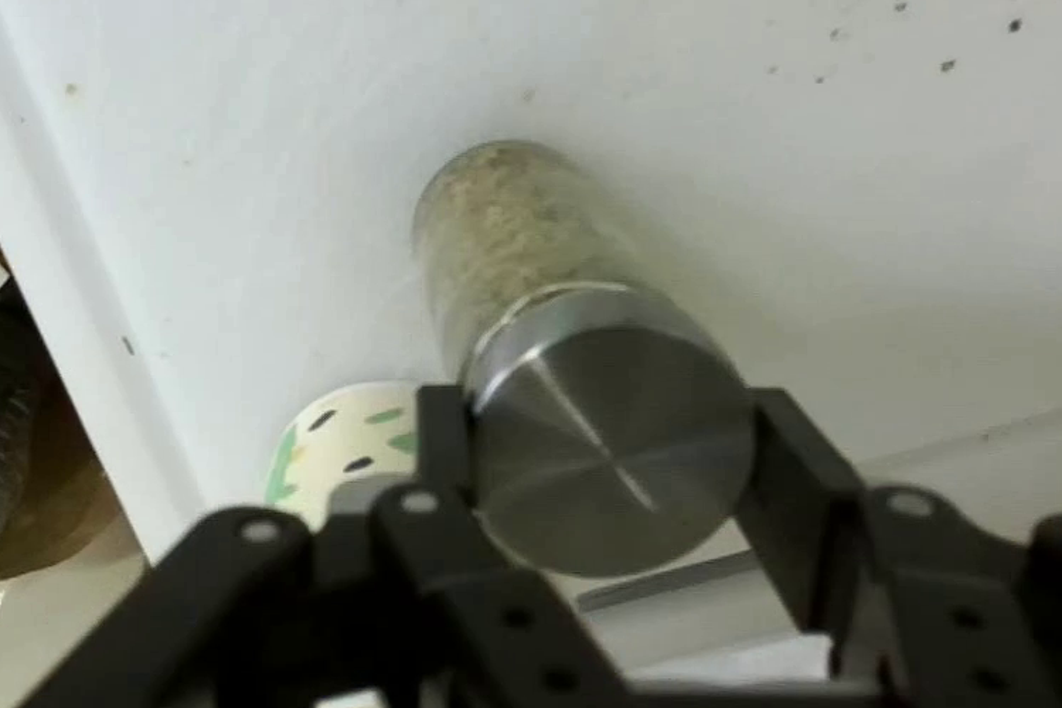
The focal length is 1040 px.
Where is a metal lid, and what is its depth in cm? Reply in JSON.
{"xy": [609, 398], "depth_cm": 15.0}
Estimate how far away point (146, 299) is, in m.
0.246
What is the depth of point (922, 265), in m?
0.259
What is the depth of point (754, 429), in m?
0.156
